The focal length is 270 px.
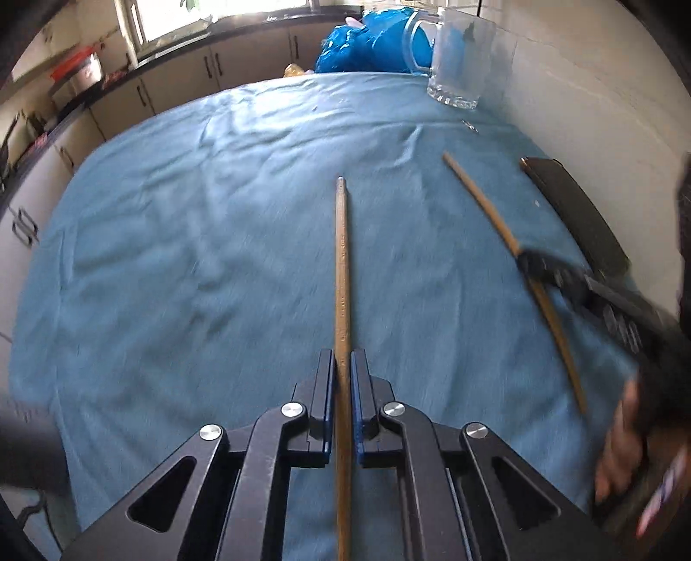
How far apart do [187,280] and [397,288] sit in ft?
0.431

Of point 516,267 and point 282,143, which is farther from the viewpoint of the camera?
point 282,143

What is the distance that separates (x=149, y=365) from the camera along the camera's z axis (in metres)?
0.123

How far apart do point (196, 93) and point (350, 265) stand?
1.376 metres

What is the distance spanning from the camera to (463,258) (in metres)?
0.161

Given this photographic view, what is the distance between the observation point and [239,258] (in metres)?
0.157

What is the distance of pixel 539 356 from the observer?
129 mm

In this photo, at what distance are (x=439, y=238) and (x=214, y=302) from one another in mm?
147

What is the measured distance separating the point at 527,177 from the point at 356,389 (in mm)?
273

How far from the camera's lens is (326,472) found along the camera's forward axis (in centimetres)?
10.3

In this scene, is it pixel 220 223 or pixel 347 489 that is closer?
pixel 347 489

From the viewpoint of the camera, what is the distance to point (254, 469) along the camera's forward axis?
0.052 meters

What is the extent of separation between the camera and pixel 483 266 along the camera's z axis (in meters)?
0.158

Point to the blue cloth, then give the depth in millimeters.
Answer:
(173, 242), 164 millimeters

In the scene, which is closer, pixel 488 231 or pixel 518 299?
pixel 518 299

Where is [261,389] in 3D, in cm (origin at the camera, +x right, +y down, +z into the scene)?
(-4.1, 5.1, 12.2)

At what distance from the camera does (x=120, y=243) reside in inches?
6.51

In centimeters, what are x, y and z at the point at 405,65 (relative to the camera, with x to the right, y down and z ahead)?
(13.5, -48.4, 41.1)
